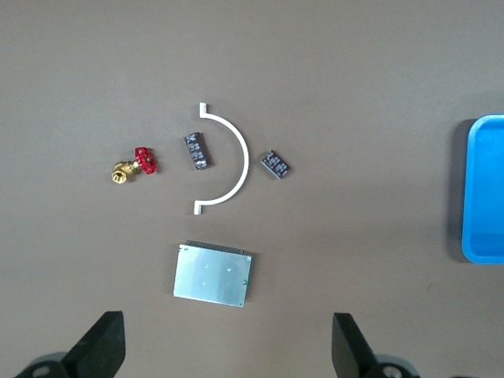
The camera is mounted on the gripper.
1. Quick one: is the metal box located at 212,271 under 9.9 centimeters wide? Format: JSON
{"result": false}
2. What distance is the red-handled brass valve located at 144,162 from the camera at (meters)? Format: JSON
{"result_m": 0.607}
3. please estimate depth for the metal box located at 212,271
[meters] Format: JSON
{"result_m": 0.637}
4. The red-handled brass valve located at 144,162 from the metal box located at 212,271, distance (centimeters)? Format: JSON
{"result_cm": 22.7}
